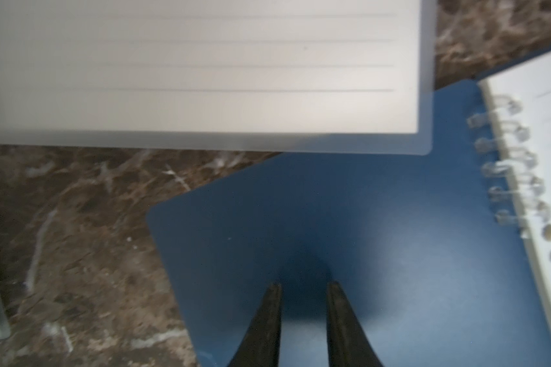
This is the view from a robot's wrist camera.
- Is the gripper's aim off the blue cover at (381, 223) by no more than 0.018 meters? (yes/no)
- no
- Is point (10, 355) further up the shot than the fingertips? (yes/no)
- No.
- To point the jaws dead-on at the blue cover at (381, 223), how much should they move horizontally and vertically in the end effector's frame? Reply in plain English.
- In the tool frame, pointing the fingers straight at the blue cover at (381, 223) calls for a shift of 3.4 centimeters to the right and 2.8 centimeters up.
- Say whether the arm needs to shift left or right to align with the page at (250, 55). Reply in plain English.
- Measured against the claw, the page at (250, 55) lies left.
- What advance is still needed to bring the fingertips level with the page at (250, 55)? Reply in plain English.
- The approach-axis offset between the TCP and the page at (250, 55) is 3.4 centimeters.
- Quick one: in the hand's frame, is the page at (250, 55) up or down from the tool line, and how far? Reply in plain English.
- The TCP, moving up or down in gripper coordinates to center on the page at (250, 55), needs to go 8.7 centimeters up.
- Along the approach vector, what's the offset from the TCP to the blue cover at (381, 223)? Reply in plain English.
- In the pointing direction, the distance still to close between the jaws and the blue cover at (381, 223) is 1.2 centimeters.
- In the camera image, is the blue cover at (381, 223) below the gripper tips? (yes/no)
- No.
